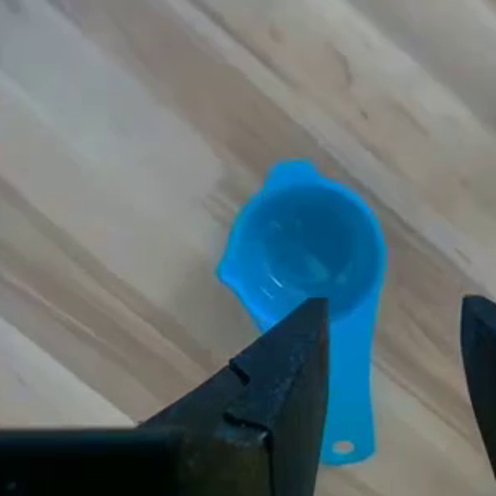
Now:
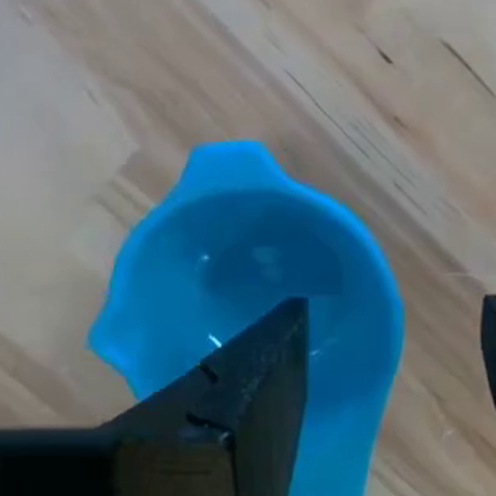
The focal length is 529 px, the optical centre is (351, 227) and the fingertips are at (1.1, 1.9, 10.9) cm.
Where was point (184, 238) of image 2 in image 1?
[269, 215]
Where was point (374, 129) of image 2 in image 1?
[359, 154]
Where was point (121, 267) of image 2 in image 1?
[235, 233]
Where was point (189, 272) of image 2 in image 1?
[269, 235]
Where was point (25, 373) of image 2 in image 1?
[154, 319]
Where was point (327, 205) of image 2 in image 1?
[344, 190]
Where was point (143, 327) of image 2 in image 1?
[245, 268]
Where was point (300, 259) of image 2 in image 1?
[328, 228]
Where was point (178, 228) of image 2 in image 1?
[264, 209]
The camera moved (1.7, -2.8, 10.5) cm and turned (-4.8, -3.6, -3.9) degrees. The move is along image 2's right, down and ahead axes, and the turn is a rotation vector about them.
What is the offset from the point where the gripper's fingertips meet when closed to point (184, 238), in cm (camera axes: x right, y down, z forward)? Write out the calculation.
In image 1: (269, 215)
Lens distortion: small
Corrected for the turn = (269, 215) rotated by (4.8, 3.6, 3.9) degrees = (305, 166)
Disparity in x = 305 - 184 = 121 px
Pixels from centre = 305 - 351 = -46 px
Depth = (focal length · move right - pixels from centre · move ahead) / disparity = (529 · 1.7 - (-46) · 10.5) / 121 = (899.3 - (-483)) / 121 = 1382.3 / 121 = 11.4 cm
Right of the camera = (x - centre x) · depth / focal length = (184 - 351) · 11.4 / 529 = -3.6 cm
Down from the camera = (y - centre y) · depth / focal length = (238 - 227) · 11.4 / 529 = 0.2 cm
From the fingertips = (right, down, depth) - fingertips = (-3.6, 0.2, 11.4) - (1.1, 1.9, 10.9) = (-4.7, -1.7, 0.5) cm
Would closing now pinch that exact spot? maybe
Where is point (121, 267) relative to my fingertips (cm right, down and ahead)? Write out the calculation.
In image 1: (235, 233)
Lens distortion: small
Corrected for the turn = (235, 233) rotated by (4.8, 3.6, 3.9) degrees = (270, 182)
Disparity in x = 270 - 121 = 149 px
Pixels from centre = 270 - 351 = -81 px
Depth = (focal length · move right - pixels from centre · move ahead) / disparity = (529 · 1.7 - (-81) · 10.5) / 149 = (899.3 - (-850.5)) / 149 = 1749.8 / 149 = 11.7 cm
Right of the camera = (x - centre x) · depth / focal length = (121 - 351) · 11.7 / 529 = -5.1 cm
Down from the camera = (y - centre y) · depth / focal length = (267 - 227) · 11.7 / 529 = 0.9 cm
From the fingertips = (right, down, depth) - fingertips = (-5.1, 0.9, 11.7) - (1.1, 1.9, 10.9) = (-6.2, -1.0, 0.8) cm
Would closing now pinch that exact spot? no
